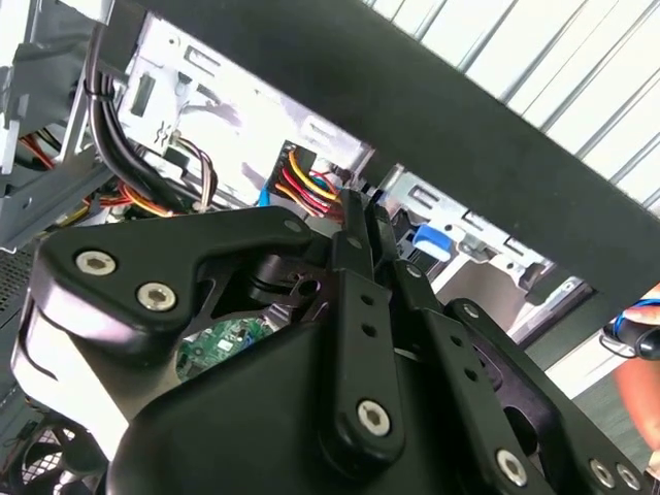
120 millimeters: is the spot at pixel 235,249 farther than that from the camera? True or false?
False

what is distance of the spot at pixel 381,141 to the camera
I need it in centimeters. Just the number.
14.1

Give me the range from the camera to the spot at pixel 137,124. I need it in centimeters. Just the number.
25.4

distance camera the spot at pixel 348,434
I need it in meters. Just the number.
0.061

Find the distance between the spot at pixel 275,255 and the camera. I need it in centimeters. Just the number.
10.7

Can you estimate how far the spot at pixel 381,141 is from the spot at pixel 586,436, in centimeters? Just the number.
10.2

